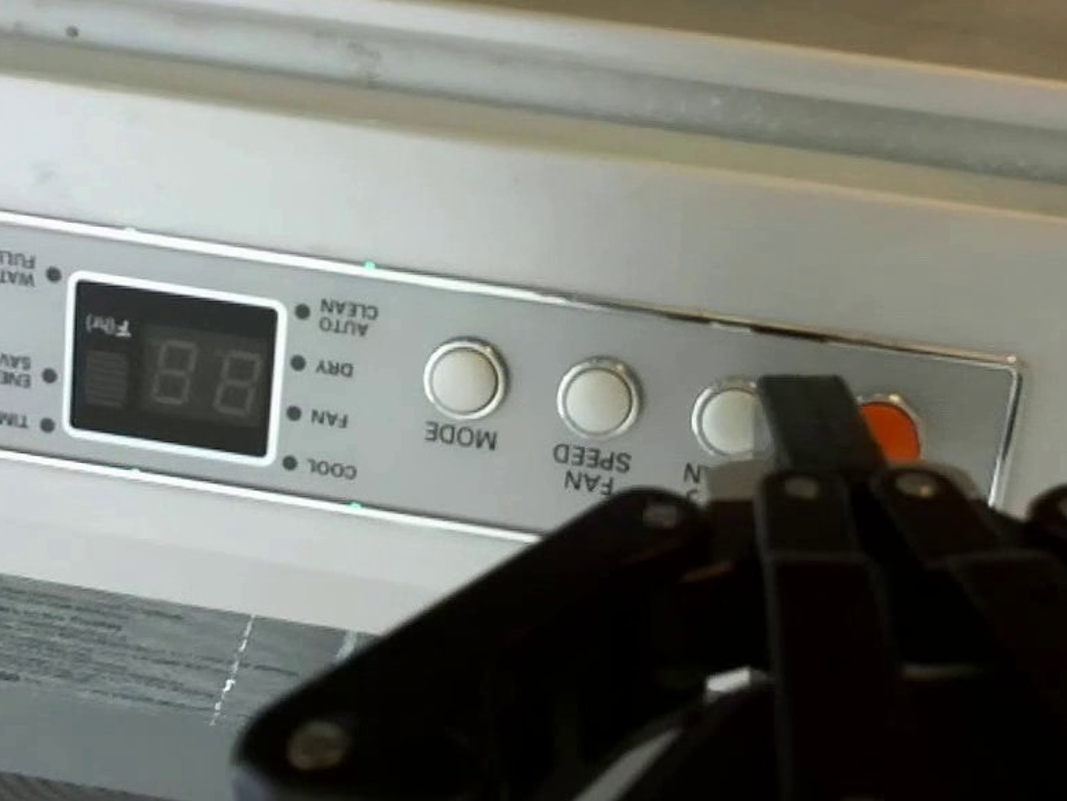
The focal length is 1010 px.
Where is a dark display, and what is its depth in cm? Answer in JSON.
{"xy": [175, 370], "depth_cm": 19.5}
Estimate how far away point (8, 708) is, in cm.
27.5
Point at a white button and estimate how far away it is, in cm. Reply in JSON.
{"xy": [724, 419], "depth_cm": 19.0}
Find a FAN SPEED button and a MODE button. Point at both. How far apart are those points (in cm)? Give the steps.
FAN SPEED button: pixel (600, 399), depth ≈ 19.0 cm
MODE button: pixel (466, 381), depth ≈ 19.1 cm
Offset in the image plane ≈ 2.6 cm
Depth offset = 19.1 − 19.0 = 0.1 cm
Total distance = √(offset in the image plane² + depth offset²) = √(2.6² + 0.1²) = 2.6 cm
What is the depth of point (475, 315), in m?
0.19
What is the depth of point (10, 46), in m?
0.20
